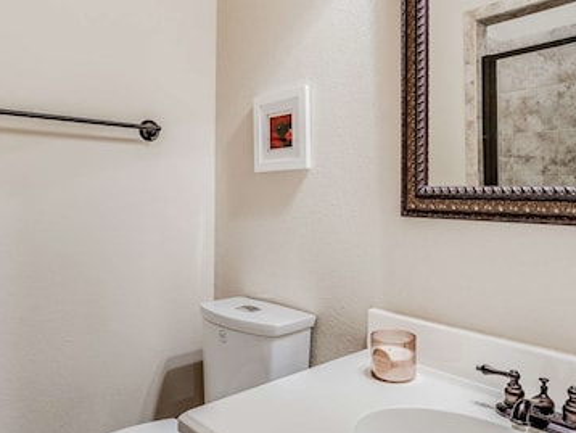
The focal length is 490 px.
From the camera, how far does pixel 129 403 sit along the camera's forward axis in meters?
1.58

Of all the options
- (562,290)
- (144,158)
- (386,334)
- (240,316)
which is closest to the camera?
(562,290)

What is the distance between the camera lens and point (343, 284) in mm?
1267

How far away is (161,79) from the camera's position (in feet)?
5.28

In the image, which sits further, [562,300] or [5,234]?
[5,234]

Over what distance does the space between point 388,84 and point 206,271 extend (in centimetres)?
94

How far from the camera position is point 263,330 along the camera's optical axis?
126cm

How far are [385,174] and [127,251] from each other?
86cm

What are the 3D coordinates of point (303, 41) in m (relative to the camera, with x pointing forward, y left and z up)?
(1.37, -0.04, 0.49)

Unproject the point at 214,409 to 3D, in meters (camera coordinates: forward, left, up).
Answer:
(0.84, 0.12, -0.33)

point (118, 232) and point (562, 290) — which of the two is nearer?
point (562, 290)

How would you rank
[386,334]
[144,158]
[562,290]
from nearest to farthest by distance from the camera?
[562,290] → [386,334] → [144,158]

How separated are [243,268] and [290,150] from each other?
1.43 ft

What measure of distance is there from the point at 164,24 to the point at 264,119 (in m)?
0.48

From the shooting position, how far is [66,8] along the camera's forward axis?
4.67 feet

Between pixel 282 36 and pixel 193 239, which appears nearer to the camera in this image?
pixel 282 36

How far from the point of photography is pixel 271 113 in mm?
1470

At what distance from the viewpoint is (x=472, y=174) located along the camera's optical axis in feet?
3.21

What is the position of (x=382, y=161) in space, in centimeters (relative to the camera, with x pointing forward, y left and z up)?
(117, -23, 13)

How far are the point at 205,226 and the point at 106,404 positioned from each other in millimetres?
632

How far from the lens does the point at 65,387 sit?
1461mm

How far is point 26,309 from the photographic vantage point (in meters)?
1.38

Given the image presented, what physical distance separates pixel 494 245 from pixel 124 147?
1118mm
